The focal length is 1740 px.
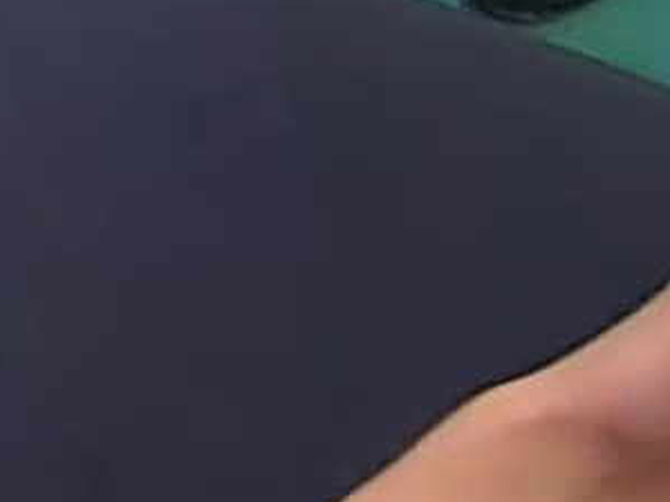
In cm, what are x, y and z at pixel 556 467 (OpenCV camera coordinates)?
(5.7, 5.6, 44.8)

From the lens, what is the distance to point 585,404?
44.3 centimetres

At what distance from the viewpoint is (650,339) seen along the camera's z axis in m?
0.44

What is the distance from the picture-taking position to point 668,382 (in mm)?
440

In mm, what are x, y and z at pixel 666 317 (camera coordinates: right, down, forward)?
(83, 17, 439)

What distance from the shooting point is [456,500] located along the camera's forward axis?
0.45m

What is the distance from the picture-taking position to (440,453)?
1.485ft

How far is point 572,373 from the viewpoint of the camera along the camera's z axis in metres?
0.44

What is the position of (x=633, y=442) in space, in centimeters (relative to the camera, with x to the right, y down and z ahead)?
(7.6, 4.9, 44.6)

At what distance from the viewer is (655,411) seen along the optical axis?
443mm

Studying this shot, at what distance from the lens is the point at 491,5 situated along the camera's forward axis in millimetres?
600

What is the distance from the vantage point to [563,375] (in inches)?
17.47
